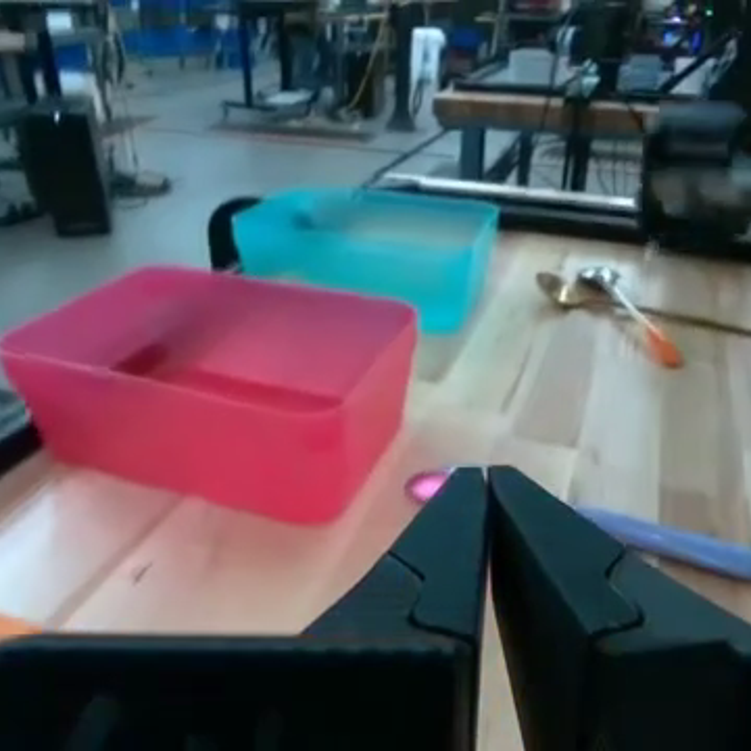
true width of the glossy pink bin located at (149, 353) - 19.3 centimeters
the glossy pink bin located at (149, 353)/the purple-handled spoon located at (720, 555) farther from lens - the glossy pink bin
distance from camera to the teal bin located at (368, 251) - 48.0 centimeters
